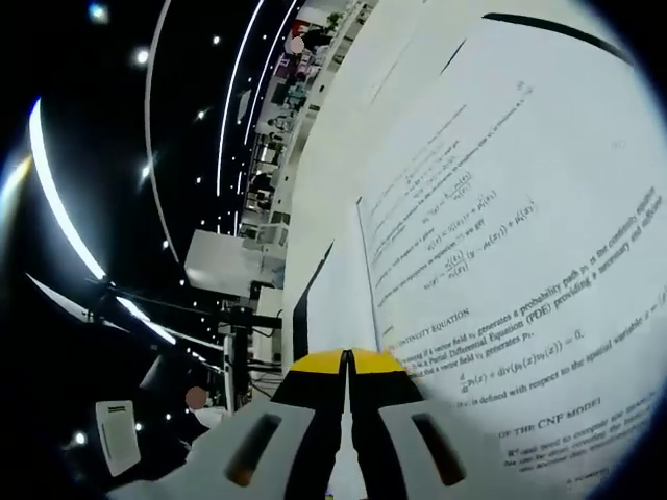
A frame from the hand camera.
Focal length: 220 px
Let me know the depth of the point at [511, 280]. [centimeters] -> around 5.4 centimeters
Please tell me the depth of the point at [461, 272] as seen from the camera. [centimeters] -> around 7.4 centimeters
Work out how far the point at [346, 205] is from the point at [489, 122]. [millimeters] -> around 177 millimeters
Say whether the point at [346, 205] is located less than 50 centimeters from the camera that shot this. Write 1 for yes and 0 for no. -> 1
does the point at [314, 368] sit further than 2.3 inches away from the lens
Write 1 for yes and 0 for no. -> 1
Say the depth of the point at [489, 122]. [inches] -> around 2.6 inches
